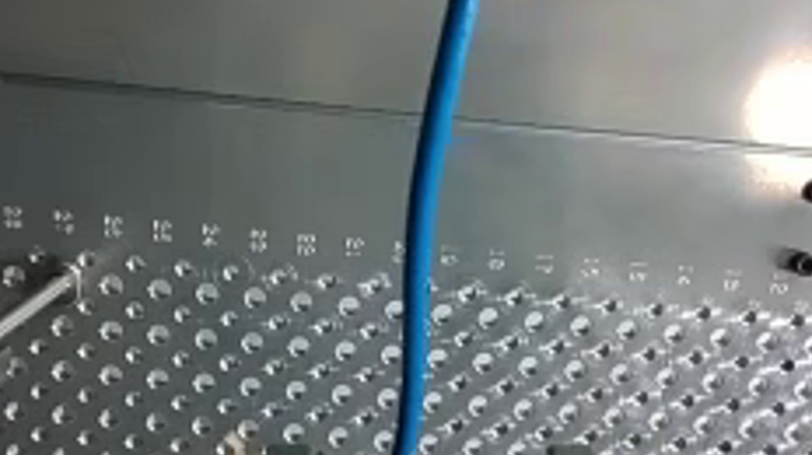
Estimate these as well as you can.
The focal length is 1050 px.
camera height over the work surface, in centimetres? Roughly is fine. 43 cm
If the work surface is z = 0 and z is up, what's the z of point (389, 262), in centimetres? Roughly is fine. 0 cm
